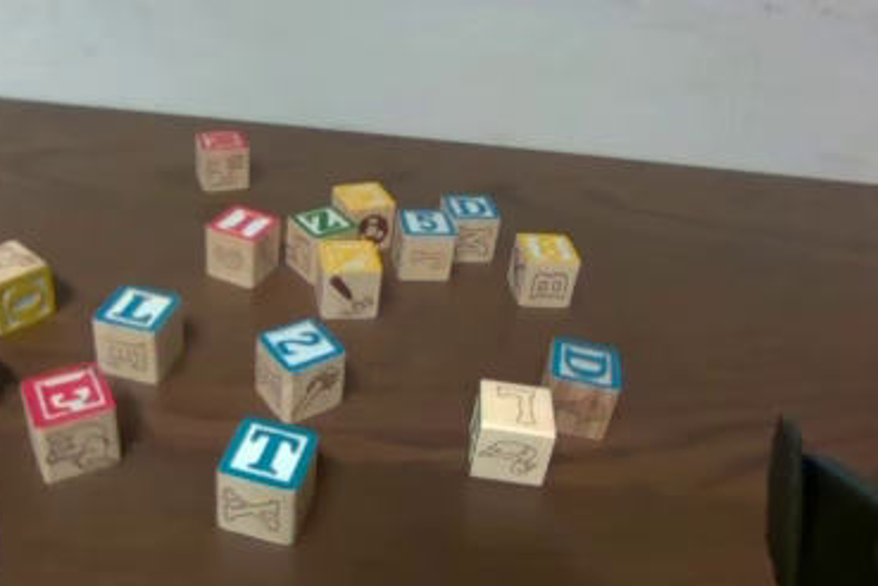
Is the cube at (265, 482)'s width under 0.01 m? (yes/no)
No.

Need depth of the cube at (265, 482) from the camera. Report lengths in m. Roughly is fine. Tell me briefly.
The scene depth at the cube at (265, 482) is 0.27 m.

